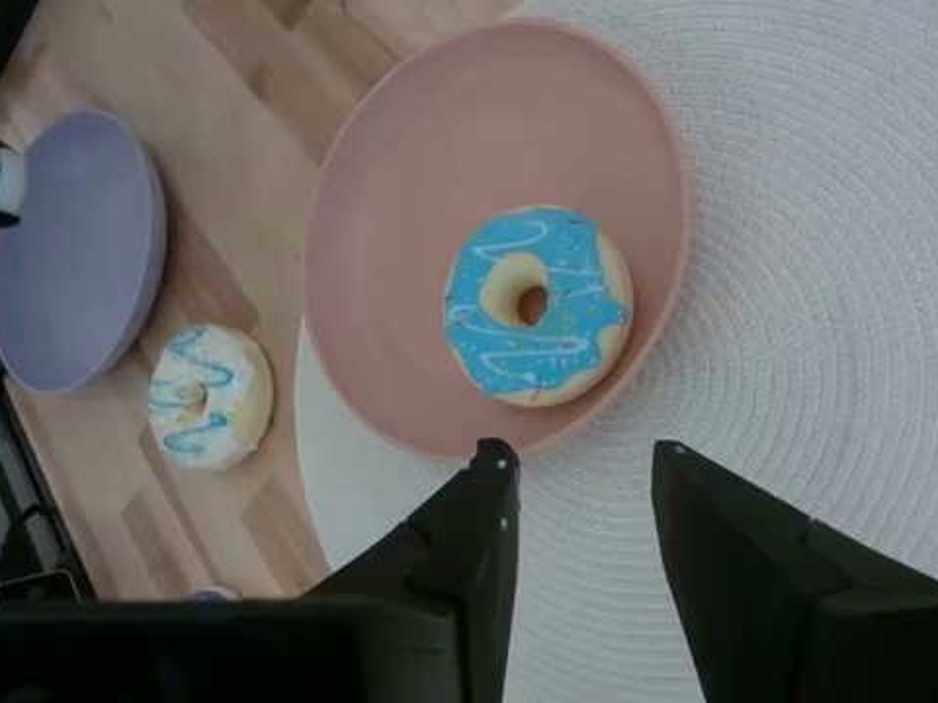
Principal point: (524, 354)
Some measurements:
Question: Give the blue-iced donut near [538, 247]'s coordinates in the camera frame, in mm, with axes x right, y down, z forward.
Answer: (5, -43, 252)

